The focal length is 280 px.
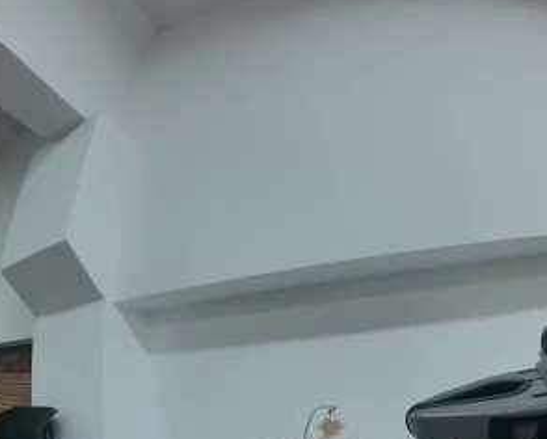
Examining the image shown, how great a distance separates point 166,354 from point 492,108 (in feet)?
4.142

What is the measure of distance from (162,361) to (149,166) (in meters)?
0.670

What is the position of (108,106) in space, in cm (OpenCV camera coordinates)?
(-66.8, -50.2, 111.8)

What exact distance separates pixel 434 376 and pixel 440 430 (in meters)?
0.576

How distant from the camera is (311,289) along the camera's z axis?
0.764 meters

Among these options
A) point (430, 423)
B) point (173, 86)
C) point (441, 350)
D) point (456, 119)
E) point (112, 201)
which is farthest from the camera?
point (173, 86)

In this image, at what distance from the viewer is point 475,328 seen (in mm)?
594

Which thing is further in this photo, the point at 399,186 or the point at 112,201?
the point at 112,201

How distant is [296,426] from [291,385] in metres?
0.113

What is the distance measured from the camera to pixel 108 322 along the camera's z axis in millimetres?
712

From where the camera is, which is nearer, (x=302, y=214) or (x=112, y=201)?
(x=302, y=214)

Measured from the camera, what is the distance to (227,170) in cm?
85.5

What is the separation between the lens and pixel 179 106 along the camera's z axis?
1.110m

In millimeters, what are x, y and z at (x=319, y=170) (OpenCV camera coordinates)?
(118, -132, 763)

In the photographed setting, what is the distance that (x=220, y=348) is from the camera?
0.750 metres

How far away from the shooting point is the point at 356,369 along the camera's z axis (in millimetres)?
626

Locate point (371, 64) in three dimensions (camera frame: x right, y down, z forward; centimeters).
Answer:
(31.9, -54.6, 94.3)

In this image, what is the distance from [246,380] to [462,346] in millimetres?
598

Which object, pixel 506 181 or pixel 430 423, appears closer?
pixel 430 423

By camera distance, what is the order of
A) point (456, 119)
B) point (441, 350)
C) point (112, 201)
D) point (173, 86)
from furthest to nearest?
point (173, 86), point (112, 201), point (456, 119), point (441, 350)

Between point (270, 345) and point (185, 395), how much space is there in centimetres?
31.8

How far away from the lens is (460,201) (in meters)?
0.618

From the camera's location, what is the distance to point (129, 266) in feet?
2.605
